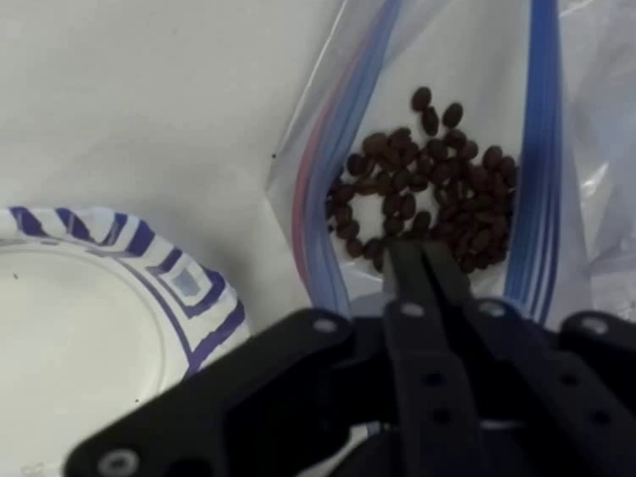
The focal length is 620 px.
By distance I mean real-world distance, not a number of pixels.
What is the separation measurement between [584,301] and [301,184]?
16.8 cm

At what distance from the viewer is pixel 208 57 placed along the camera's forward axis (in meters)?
0.204

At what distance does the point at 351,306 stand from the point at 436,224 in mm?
51

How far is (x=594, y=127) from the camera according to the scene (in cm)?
28.3

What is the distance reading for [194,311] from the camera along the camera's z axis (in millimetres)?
209

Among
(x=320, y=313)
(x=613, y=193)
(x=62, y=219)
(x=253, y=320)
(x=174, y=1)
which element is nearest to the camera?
(x=320, y=313)

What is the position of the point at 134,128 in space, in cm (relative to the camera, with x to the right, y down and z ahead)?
(-6.1, -3.7, 20.4)

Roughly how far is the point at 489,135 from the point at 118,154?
0.151 m

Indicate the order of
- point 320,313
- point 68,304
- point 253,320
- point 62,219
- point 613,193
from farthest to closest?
point 613,193, point 253,320, point 68,304, point 62,219, point 320,313

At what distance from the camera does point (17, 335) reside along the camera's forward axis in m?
0.214

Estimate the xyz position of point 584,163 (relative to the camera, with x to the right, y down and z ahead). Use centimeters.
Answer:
(12.3, -3.5, 29.0)

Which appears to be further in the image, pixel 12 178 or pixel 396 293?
pixel 12 178

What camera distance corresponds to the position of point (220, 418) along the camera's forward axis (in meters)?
0.094

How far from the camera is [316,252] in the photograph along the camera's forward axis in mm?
252

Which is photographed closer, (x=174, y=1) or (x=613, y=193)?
(x=174, y=1)

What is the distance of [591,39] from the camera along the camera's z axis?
263 mm

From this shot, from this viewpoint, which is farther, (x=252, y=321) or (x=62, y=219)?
(x=252, y=321)

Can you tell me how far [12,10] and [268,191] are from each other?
103 millimetres

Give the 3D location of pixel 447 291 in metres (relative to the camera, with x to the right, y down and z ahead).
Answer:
(0.029, 0.012, 0.138)

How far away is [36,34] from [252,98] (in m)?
0.071

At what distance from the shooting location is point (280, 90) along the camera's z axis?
8.61 inches

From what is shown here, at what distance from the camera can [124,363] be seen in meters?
0.235

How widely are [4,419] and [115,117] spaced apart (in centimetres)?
11.7
